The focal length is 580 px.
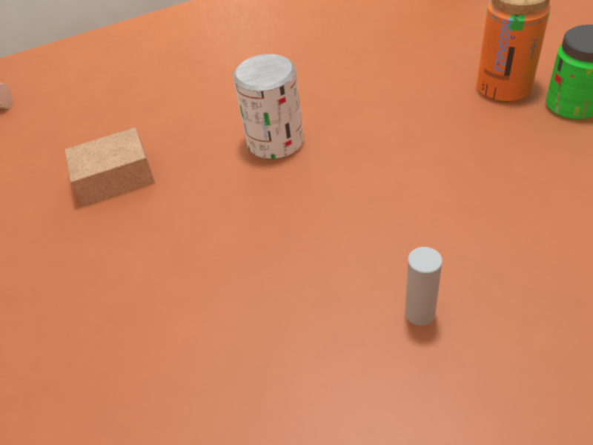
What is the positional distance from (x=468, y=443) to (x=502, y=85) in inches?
18.30

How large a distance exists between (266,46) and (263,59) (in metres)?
0.249

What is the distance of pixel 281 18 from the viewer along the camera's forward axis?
98.2cm

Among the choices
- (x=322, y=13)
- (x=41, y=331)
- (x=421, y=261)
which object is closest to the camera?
(x=421, y=261)

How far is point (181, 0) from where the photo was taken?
4.191 feet

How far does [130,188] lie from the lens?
2.365ft

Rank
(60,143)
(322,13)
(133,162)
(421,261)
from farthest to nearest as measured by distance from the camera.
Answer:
(322,13) > (60,143) > (133,162) > (421,261)

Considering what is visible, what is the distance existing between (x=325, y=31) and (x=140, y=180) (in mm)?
414

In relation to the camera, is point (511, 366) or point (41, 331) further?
point (41, 331)

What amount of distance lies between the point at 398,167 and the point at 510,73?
190 mm

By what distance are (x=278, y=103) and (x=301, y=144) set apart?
0.084 m

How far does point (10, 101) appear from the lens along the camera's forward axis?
0.883 metres

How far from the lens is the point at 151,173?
28.24 inches

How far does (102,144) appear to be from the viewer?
2.381 ft

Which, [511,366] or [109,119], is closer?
[511,366]

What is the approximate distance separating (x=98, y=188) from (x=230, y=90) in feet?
0.845

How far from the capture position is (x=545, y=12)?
2.240 feet

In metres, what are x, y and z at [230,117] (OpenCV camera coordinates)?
(-0.091, -0.145, 0.807)

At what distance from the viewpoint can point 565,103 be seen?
0.715m

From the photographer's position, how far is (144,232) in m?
0.672

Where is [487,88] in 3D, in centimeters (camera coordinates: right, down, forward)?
(25.0, -17.5, 76.2)

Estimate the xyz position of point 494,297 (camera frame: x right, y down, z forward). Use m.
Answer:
(0.192, 0.072, 0.565)
